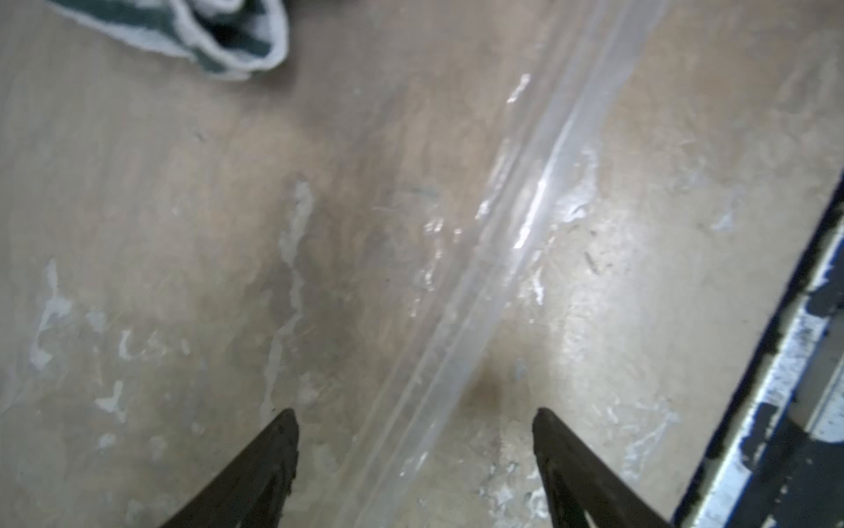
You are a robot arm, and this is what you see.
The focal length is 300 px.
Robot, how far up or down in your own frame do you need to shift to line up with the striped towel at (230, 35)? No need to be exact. up: 11 cm
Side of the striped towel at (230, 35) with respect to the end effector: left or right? left
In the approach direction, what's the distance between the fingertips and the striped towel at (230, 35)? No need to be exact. roughly 7 cm
